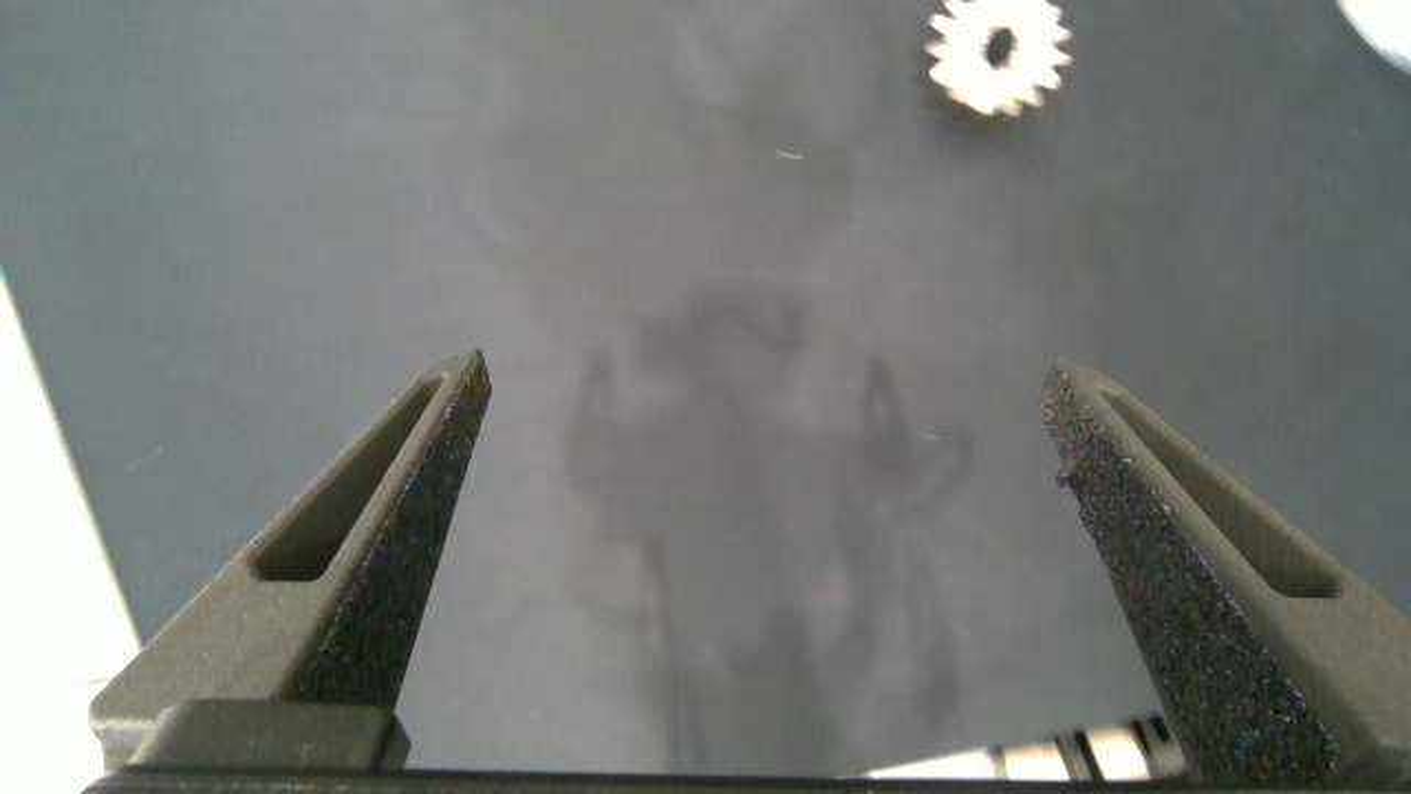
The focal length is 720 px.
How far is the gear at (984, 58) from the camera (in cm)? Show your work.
Physical size ~ 4.5 cm
Edges: (935, 58), (1070, 58)
Apparent size = 1070 - 935 = 135 px
Depth = focal length * physical size / apparent size = 720 * 4.5 / 135 = 24.0 cm
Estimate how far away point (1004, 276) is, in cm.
27.3
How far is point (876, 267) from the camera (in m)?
0.274
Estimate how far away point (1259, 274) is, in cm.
27.1
